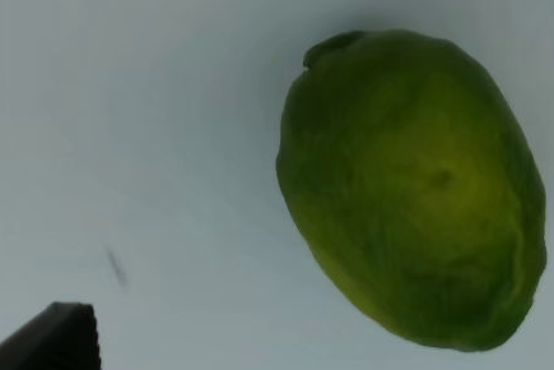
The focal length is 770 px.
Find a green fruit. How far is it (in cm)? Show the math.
Location: (408, 175)
Endpoints: (309, 244), (524, 136)
Size in the image = √((524 - 309)² + (244 - 136)²) = 241 px
Physical size ≈ 5.7 cm
Distance = focal length · physical size / size in the image = 770 · 5.7 / 241 = 18.2 cm
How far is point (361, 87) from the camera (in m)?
0.175
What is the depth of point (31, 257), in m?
0.234
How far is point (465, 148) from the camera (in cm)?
17.0
